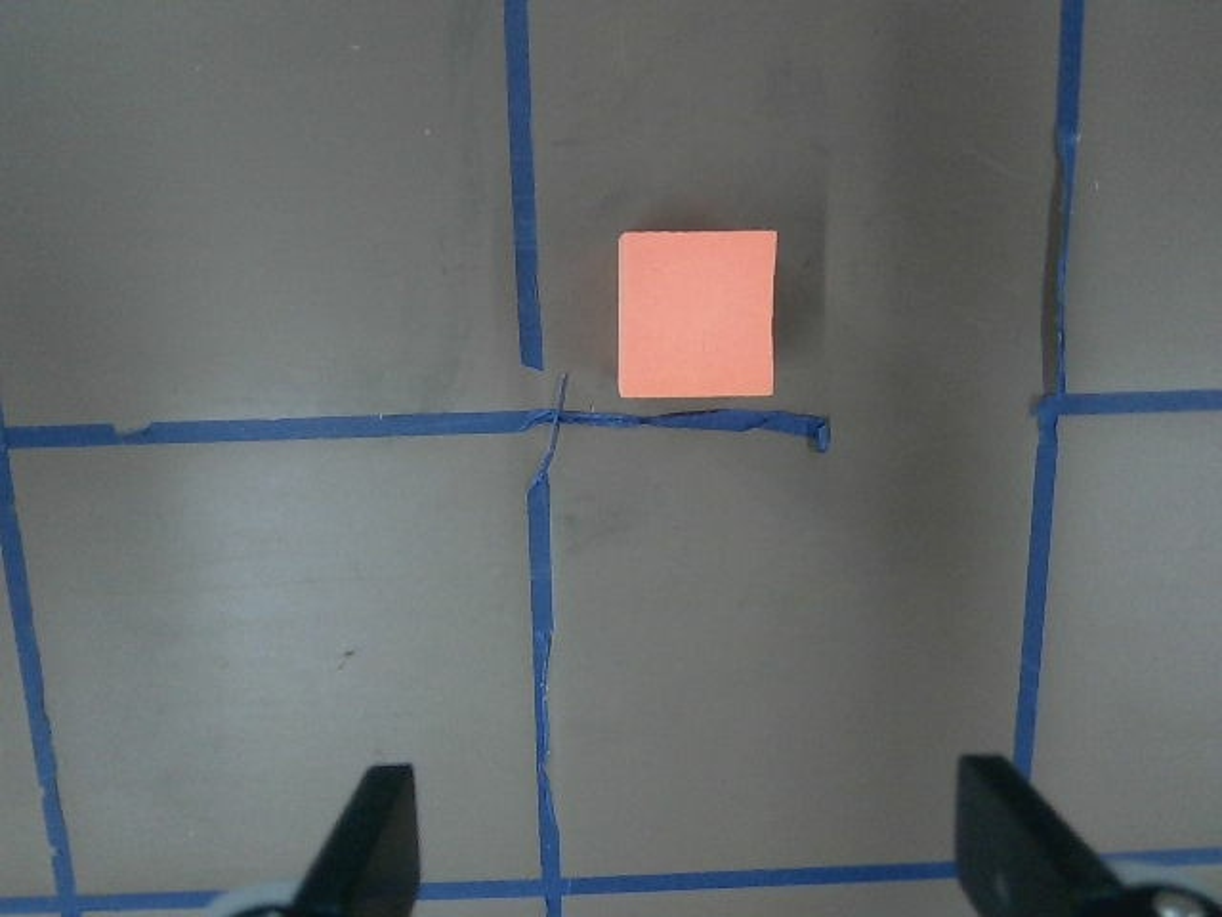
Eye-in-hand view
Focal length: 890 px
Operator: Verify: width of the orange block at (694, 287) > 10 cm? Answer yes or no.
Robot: No
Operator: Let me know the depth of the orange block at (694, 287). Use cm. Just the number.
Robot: 33.2
